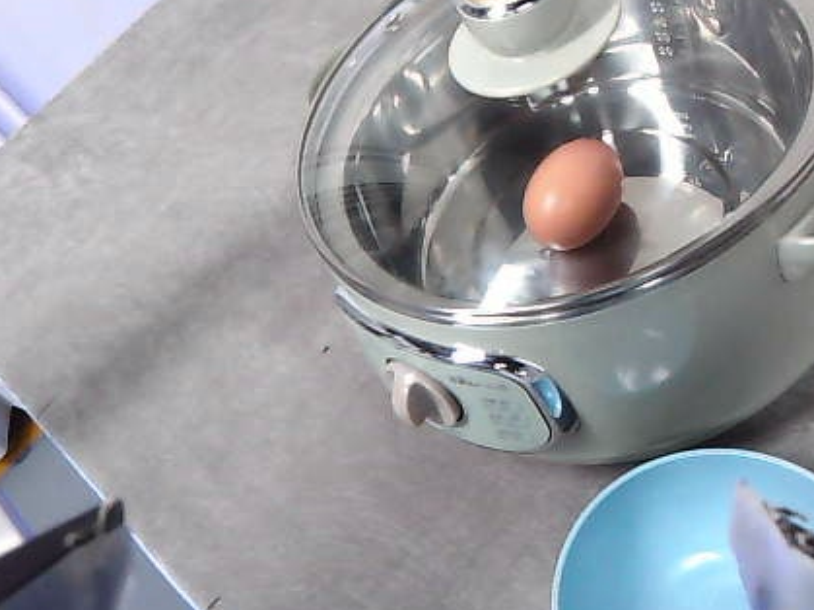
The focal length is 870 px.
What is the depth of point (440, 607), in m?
0.413
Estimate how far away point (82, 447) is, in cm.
55.8
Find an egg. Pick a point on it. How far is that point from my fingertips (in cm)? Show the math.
Where the fingertips would meet: at (440, 523), depth: about 13.4 cm
Egg: at (572, 191), depth: about 40.4 cm
Forward = object depth - fingertip depth = 40.4 - 13.4 = 27.0 cm
Right of the fingertips: about 6.1 cm
Down from the fingertips: about -10.1 cm
Straight-line distance = sqrt(forward^2 + right^2 + down^2) = sqrt(27.0^2 + 6.1^2 + (-10.1)^2) = 29.5 cm
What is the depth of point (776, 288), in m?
0.325
